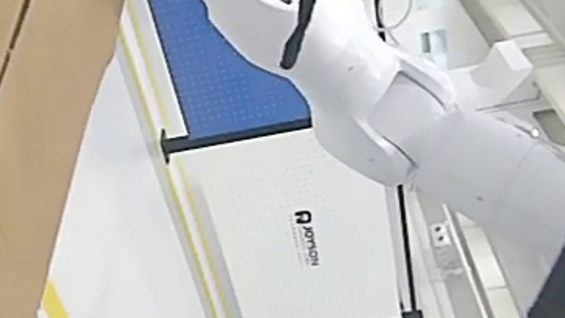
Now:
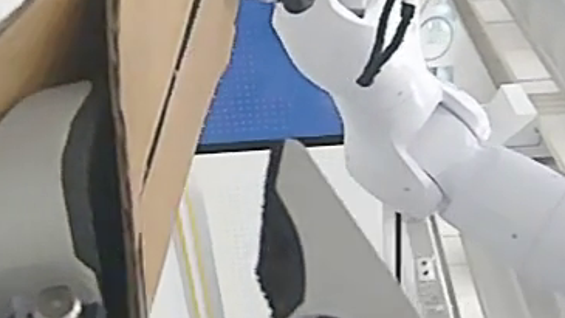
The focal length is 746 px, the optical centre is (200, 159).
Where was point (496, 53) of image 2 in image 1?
[485, 12]
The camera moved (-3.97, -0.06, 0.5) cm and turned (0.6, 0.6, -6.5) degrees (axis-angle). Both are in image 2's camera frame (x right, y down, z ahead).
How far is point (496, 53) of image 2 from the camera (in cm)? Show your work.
Same point in image 1: (485, 12)
Lens distortion: small
Without the rotation = (485, 12) rotated by (-0.6, -0.6, 6.5) degrees = (490, 53)
Shift in x = 490 - 496 = -6 px, too small to triangulate
Depth by eye: about 660.1 cm
